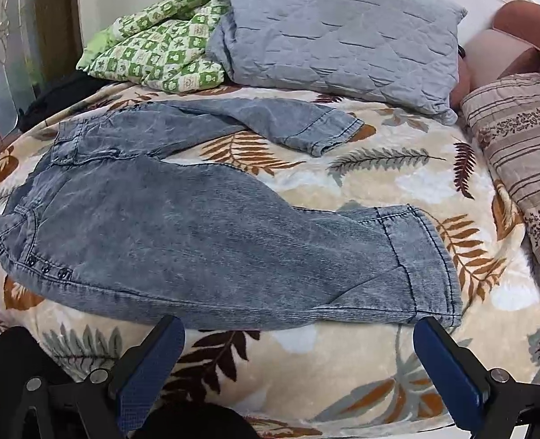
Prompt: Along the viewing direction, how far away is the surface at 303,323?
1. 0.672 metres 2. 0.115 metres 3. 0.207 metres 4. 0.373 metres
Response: 3

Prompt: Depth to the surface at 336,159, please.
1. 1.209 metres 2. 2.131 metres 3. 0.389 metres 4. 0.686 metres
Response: 3

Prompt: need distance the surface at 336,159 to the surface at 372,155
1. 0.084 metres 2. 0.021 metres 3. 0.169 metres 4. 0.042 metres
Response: 1

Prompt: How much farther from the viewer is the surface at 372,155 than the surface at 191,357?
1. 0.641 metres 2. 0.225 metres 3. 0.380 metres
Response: 2

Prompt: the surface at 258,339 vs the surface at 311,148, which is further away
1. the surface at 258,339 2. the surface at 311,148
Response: 2

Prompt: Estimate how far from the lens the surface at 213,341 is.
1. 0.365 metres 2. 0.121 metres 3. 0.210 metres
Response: 3

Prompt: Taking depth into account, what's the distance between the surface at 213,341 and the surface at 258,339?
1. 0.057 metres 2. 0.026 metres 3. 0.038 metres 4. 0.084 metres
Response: 3

